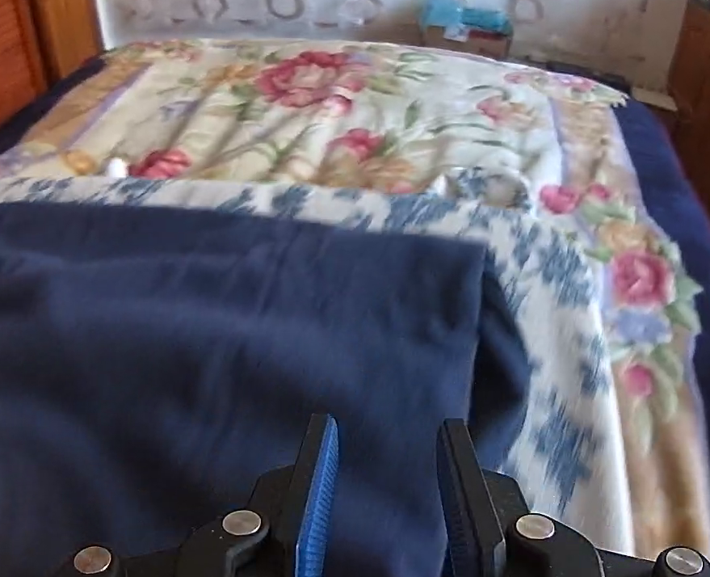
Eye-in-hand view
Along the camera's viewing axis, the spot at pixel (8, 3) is 86 centimeters out.
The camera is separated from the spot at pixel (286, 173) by 78 centimeters.
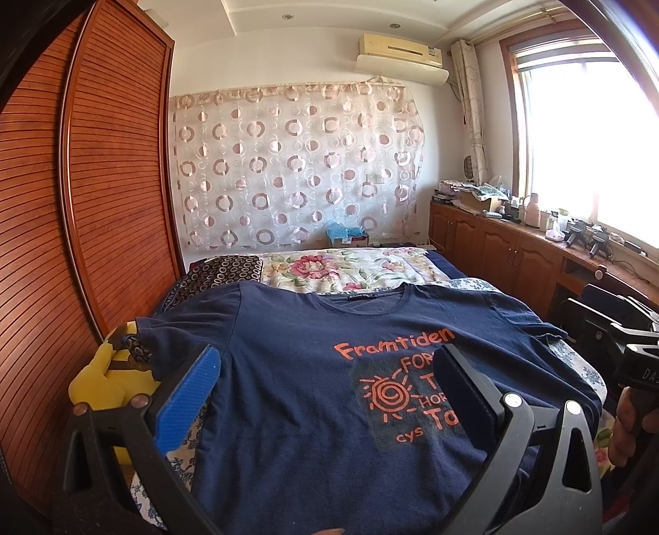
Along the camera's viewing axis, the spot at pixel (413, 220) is 228 centimeters out.
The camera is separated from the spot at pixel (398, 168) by 207 centimeters.
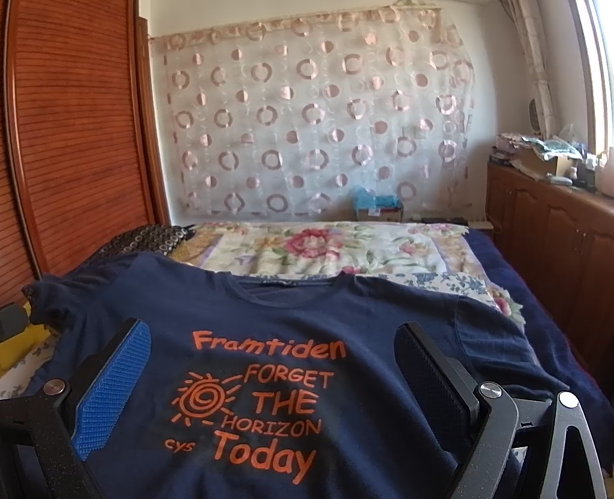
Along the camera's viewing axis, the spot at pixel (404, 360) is 10 centimeters out.
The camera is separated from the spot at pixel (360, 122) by 200 centimeters.
